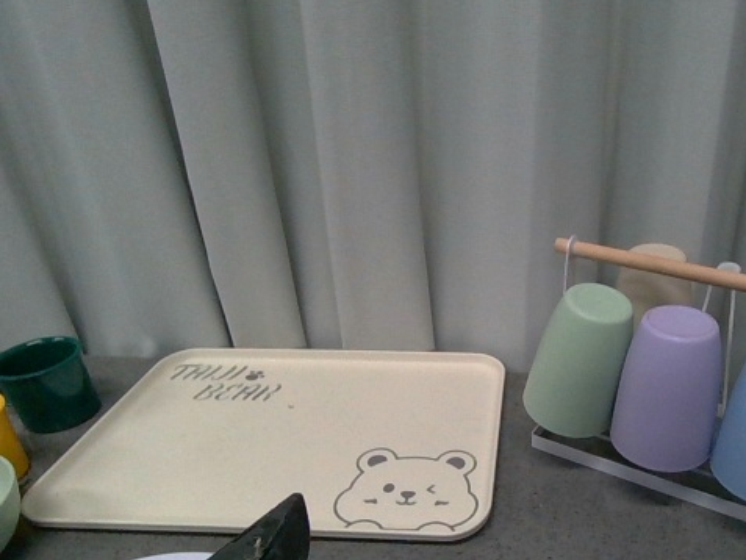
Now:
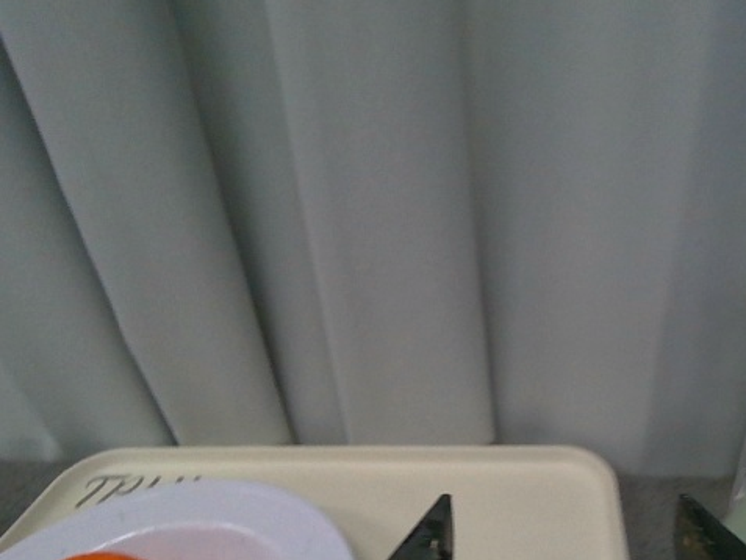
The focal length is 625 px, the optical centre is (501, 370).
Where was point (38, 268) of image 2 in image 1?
[162, 225]
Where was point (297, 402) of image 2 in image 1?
[311, 318]
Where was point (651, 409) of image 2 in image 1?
[524, 321]
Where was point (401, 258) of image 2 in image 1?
[375, 224]
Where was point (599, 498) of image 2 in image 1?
[496, 380]
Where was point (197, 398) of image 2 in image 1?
[249, 310]
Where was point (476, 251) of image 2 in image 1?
[420, 222]
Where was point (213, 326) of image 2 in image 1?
[263, 263]
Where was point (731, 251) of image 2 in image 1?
[564, 226]
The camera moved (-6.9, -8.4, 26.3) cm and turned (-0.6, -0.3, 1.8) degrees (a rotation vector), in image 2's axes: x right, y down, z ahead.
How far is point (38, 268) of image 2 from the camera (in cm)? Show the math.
Same point in image 1: (162, 225)
Lens distortion: small
Without the rotation = (162, 225) rotated by (0.6, 0.3, -1.8) degrees = (161, 229)
Parallax in x = 161 - 38 = 123 px
Pixels from centre = 161 - 501 = -340 px
Depth = (focal length * move right - pixels from centre * move ahead) / parallax = (625 * (-6.9) - (-340) * 26.3) / 123 = (-4312.5 - (-8942)) / 123 = 4629.5 / 123 = 37.6 cm
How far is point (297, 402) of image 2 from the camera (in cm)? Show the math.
Same point in image 1: (311, 318)
Lens distortion: small
Without the rotation = (311, 318) rotated by (0.6, 0.3, -1.8) degrees = (313, 317)
Parallax in y = 317 - 402 = -85 px
Pixels from centre = 317 - 370 = -53 px
Depth = (focal length * move down - pixels from centre * move ahead) / parallax = (625 * (-8.4) - (-53) * 26.3) / (-85) = (-5250 - (-1393.9)) / (-85) = -3856.1 / (-85) = 45.4 cm
